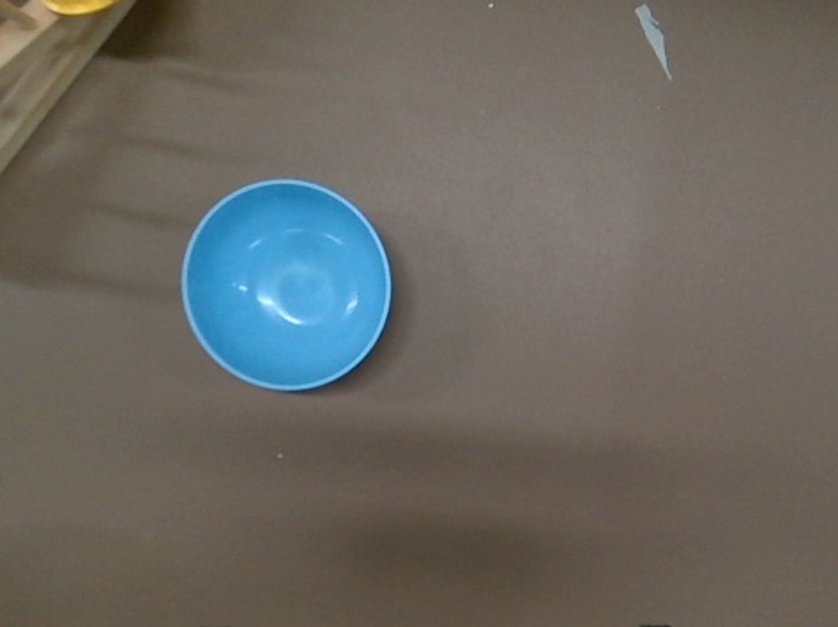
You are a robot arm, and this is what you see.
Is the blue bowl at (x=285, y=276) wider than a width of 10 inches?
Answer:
No.
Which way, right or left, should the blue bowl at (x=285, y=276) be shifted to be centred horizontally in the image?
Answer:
Right.
